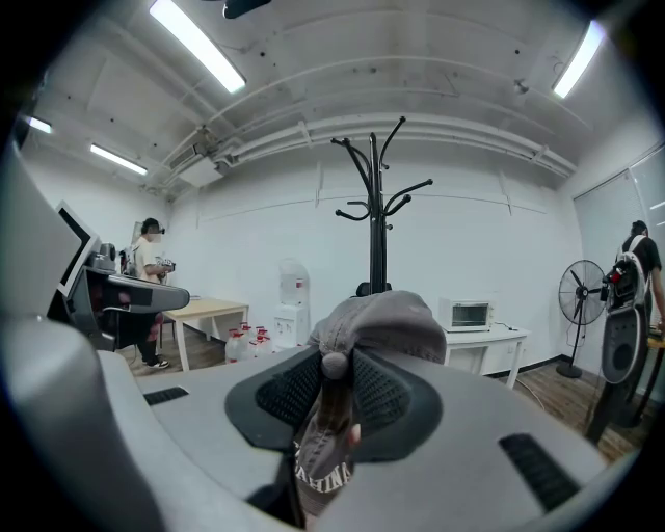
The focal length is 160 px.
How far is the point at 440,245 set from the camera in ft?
5.132

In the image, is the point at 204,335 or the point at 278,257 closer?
the point at 278,257

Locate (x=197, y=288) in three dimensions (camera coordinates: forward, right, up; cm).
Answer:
(243.5, -264.7, -39.1)

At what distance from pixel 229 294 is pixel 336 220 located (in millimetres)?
2001

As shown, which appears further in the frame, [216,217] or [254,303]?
[216,217]

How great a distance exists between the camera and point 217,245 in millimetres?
2362

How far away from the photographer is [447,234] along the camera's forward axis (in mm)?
1554

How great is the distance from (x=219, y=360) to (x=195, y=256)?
2.052 meters

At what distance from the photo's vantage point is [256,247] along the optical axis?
2.137 meters

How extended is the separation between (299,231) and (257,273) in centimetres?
86.1

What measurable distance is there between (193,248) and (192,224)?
1.928ft

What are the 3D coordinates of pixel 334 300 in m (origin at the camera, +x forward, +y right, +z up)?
(1.799, -0.027, -0.381)

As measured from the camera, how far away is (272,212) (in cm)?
212.3

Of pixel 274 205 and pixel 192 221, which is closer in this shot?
pixel 274 205

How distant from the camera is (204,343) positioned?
6.931 ft

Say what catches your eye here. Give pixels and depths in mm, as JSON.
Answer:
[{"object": "cap", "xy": [380, 323], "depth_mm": 102}, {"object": "coat stand", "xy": [376, 213], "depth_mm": 501}]

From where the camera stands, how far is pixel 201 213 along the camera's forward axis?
260.3 centimetres

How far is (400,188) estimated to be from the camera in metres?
1.732
